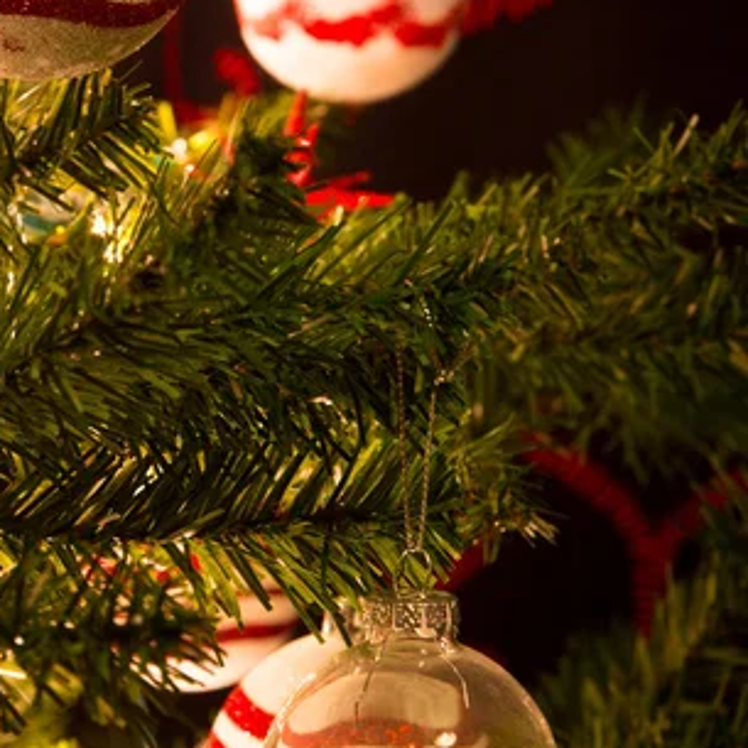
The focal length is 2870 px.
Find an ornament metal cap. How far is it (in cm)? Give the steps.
Pixel: (410, 614)
Edges: (361, 616), (457, 614)
Apparent span = sqrt((457 - 361)^2 + (616 - 614)^2) = 96 px
Actual span: about 2.2 cm
Depth = focal length * actual span / apparent span = 2870 * 2.2 / 96 = 65.8 cm
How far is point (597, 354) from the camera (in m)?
0.845
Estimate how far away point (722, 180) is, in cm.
77.4
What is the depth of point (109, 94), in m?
0.739
